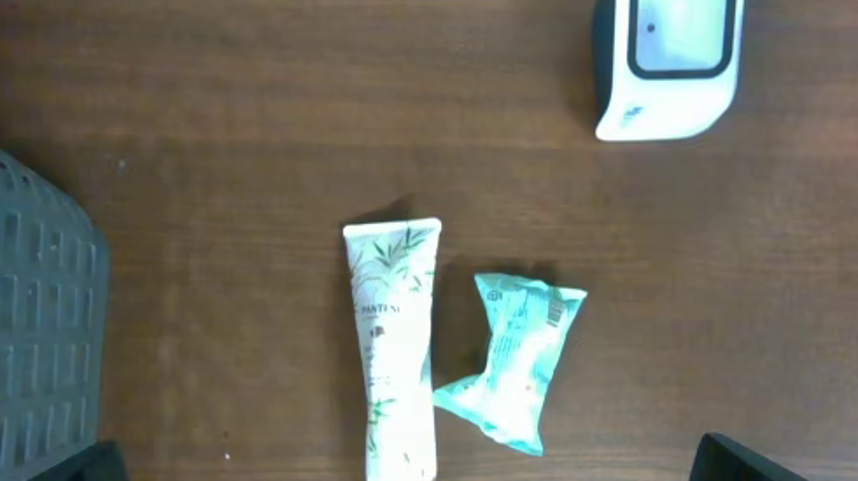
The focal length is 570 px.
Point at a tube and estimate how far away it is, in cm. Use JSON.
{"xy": [391, 249], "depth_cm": 41.2}
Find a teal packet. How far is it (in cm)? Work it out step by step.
Position in the image: (496, 397)
Edges: (485, 432), (527, 279)
Apparent size = √((527 - 485)² + (432 - 279)²) = 159 px
Actual size ≈ 11.2 cm
Distance from the camera = focal length · actual size / apparent size = 570 · 11.2 / 159 = 40.2 cm
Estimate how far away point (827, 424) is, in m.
0.432
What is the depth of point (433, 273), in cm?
41.2
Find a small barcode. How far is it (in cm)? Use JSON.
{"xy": [555, 303], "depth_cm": 40.2}
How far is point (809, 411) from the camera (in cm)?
43.3
